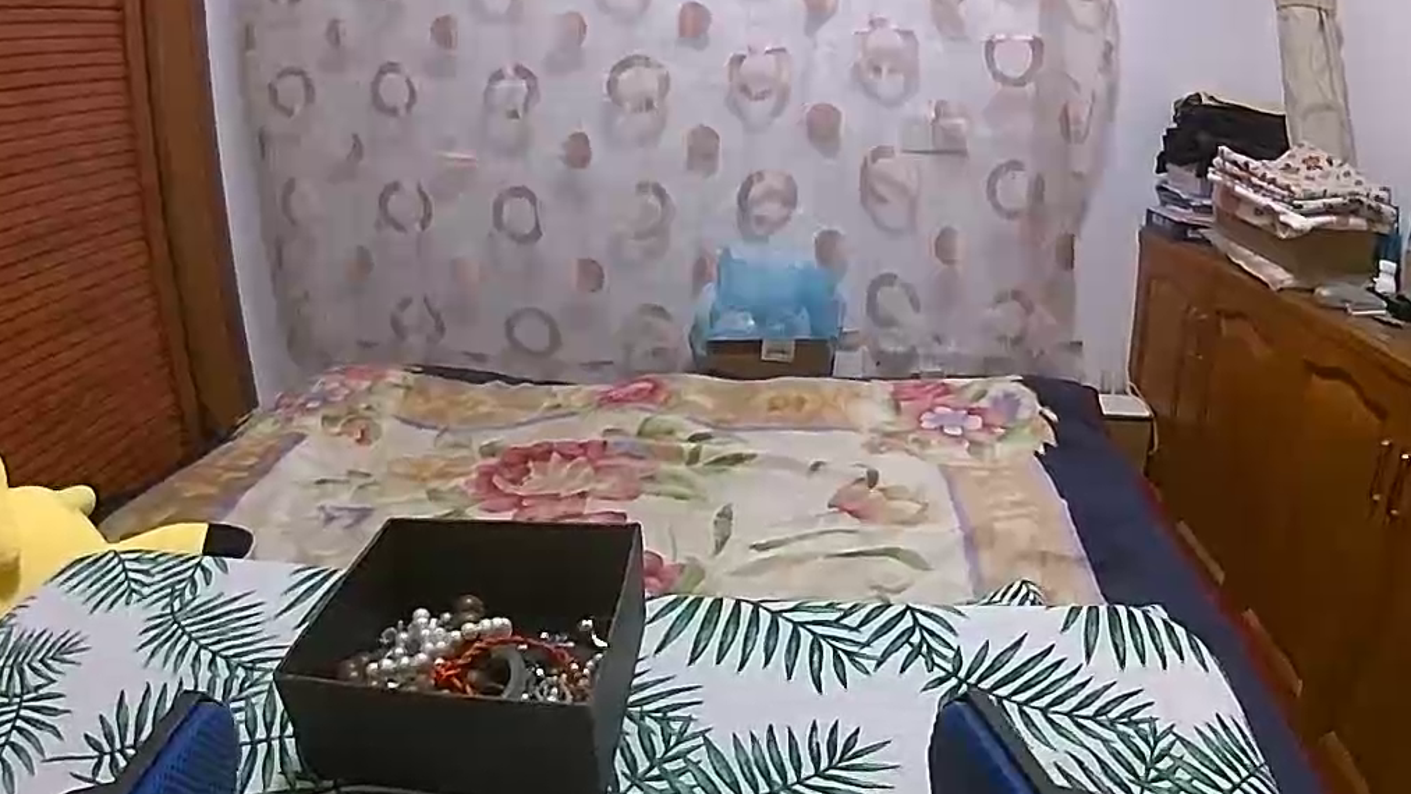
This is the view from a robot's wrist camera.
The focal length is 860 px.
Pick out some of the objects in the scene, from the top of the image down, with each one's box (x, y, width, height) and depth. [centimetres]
blue plastic bag: [691, 247, 153, 111], 208.8 cm
floral bed: [106, 366, 993, 237], 113.9 cm

